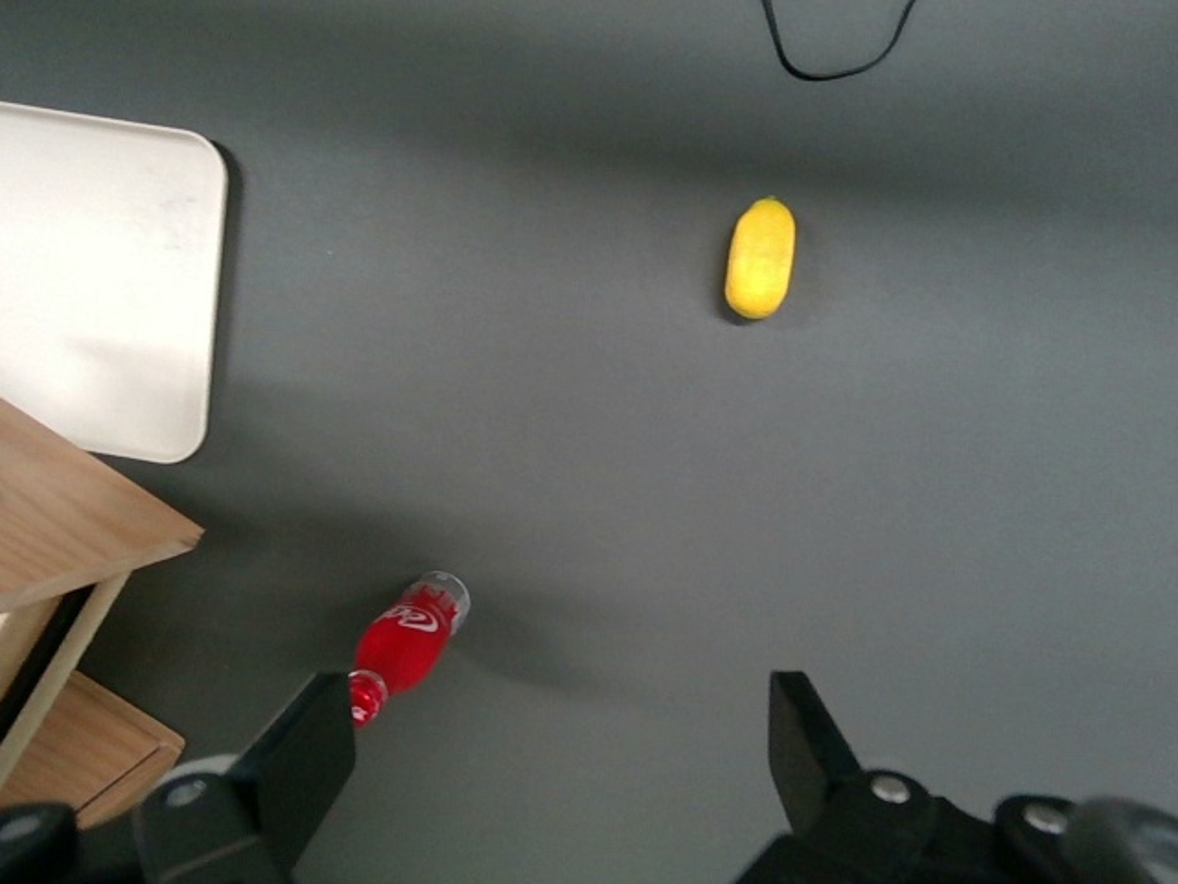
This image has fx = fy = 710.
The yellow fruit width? 0.049 m
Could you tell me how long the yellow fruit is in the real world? 0.090 m
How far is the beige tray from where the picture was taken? 0.579 m
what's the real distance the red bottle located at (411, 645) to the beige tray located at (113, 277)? 0.400 m
